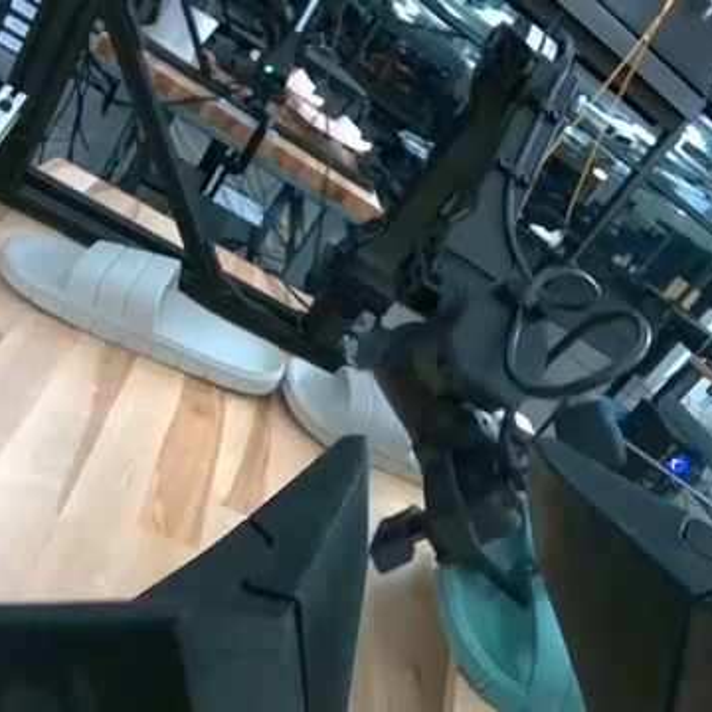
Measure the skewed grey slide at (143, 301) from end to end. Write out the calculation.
Real size ≈ 25.9 cm
Opposite edges: (5, 245), (284, 358)
Apparent size = √((284 − 5)² + (358 − 245)²) = 301 px
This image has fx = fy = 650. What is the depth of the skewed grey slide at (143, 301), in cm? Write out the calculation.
Distance from the camera = focal length × real size / apparent size = 650 × 25.9 / 301 = 55.9 cm
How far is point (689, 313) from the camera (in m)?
4.251
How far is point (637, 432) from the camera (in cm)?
379.6
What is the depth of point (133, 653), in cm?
3.5
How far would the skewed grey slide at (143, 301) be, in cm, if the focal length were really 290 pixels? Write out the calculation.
Distance from the camera = focal length × real size / apparent size = 290 × 25.9 / 301 = 25.0 cm
